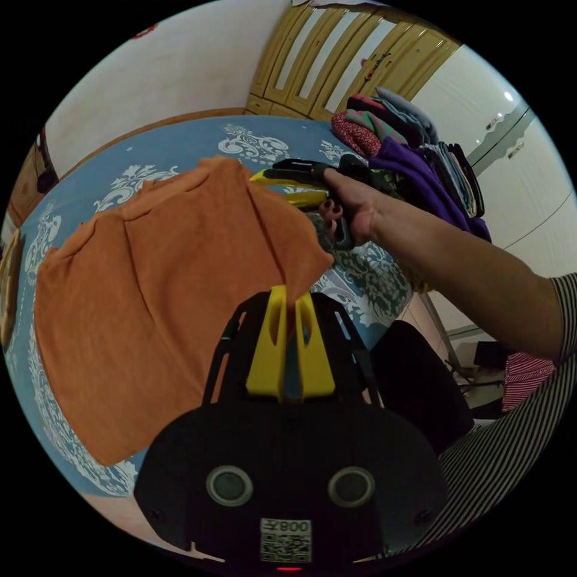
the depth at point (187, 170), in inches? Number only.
14.8
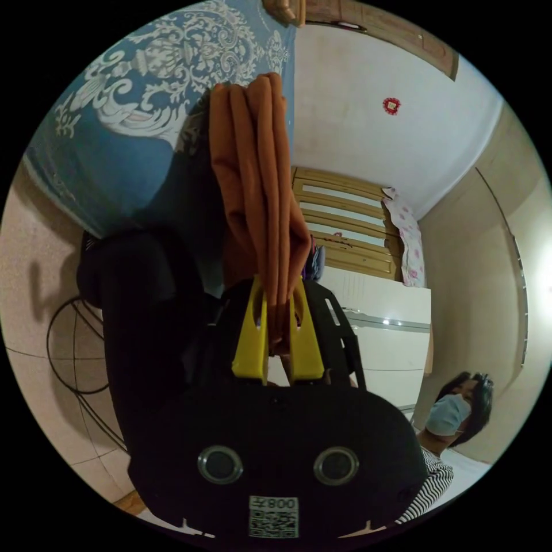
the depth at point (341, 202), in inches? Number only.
103.0
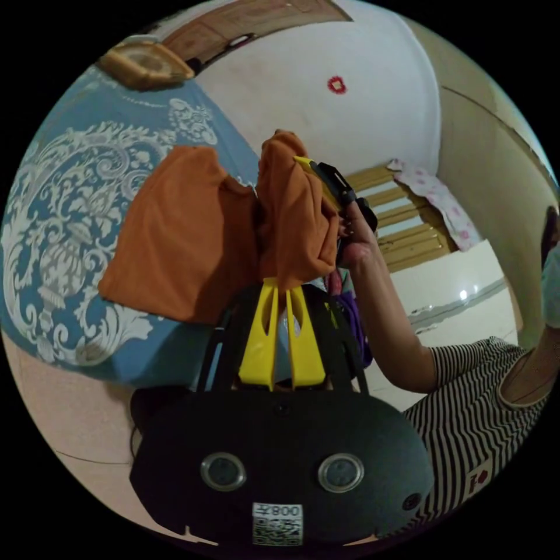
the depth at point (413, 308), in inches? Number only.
60.3
